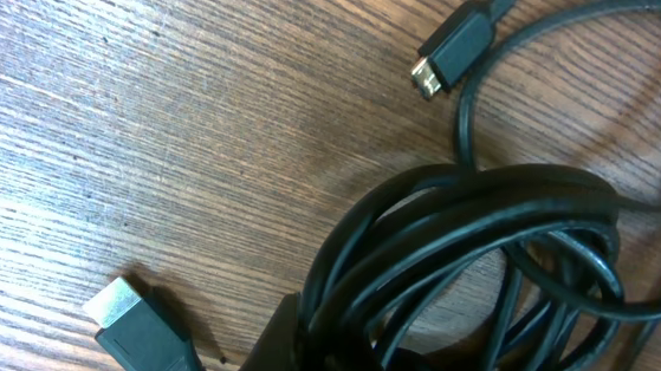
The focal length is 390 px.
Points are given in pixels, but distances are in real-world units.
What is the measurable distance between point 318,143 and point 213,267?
2.11 inches

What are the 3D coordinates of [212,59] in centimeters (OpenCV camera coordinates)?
(-3.3, -3.6, 10.6)

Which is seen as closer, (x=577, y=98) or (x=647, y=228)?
(x=577, y=98)

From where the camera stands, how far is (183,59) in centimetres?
10.5

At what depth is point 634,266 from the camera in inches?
6.19

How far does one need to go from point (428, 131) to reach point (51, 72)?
0.111 metres

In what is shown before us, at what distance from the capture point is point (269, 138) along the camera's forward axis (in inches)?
4.57

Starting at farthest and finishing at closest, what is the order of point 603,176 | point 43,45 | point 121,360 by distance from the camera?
point 603,176
point 121,360
point 43,45

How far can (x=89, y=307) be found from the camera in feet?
0.399

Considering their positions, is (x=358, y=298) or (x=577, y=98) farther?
(x=577, y=98)

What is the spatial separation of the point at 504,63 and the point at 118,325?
148 mm

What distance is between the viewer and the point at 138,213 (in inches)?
4.56

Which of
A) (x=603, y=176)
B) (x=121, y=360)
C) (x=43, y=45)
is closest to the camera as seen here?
(x=43, y=45)

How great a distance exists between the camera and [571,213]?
9.4 cm

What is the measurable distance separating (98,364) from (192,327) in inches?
1.37

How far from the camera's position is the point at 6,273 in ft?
0.376

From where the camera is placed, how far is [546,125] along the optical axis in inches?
5.16

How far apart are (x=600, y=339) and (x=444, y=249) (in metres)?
0.115

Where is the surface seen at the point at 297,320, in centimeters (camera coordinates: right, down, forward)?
(-0.7, 2.8, 7.9)

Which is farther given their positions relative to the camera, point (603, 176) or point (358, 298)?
point (603, 176)

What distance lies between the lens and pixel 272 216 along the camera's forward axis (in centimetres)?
12.4

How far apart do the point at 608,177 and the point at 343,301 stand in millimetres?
120

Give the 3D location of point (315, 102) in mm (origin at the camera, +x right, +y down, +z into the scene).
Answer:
(-5, -25, 115)
